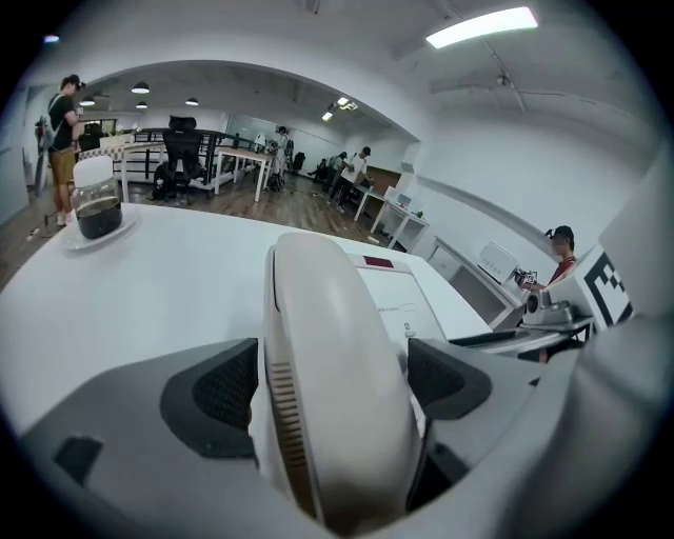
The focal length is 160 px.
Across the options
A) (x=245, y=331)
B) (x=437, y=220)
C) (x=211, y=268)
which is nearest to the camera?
(x=245, y=331)

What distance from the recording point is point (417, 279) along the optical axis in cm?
35.3

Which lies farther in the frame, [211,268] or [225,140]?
[225,140]

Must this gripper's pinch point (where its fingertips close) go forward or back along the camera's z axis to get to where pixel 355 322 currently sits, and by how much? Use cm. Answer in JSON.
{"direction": "back", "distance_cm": 3.8}

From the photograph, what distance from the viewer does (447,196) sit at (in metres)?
2.26

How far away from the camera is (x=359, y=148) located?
16.626 ft

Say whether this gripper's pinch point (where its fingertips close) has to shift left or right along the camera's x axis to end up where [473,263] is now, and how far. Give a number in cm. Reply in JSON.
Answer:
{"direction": "right", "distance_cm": 113.2}

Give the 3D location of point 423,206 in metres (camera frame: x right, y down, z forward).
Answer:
(1.644, -1.128, 2.693)

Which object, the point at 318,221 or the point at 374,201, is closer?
the point at 318,221

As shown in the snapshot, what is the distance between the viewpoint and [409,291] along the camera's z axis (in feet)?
0.50

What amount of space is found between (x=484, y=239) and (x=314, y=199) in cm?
359.9

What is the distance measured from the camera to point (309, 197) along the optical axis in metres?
3.81

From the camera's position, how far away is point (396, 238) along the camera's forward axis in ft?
8.60

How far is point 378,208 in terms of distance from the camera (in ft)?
13.42

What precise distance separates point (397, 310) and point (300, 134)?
7453mm

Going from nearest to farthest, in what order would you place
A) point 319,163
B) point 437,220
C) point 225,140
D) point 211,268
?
point 211,268
point 437,220
point 225,140
point 319,163

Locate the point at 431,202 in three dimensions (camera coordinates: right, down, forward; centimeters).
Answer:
(172.3, -116.7, 255.1)

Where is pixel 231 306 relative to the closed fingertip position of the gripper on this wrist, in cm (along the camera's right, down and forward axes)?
(-11.5, -1.2, 3.1)

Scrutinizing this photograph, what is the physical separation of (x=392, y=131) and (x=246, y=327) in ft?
17.68

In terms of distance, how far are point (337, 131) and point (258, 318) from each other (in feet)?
24.79

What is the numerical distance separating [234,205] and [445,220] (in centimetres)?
331.3

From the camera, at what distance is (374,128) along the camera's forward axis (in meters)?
4.30

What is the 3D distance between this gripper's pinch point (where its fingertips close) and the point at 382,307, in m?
0.04

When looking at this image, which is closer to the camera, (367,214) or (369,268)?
(369,268)

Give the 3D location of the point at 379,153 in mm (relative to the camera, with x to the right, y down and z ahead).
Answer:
(1261, -3342, 4035)

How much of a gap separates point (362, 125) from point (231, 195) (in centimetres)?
571.5

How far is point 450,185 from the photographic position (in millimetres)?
2112
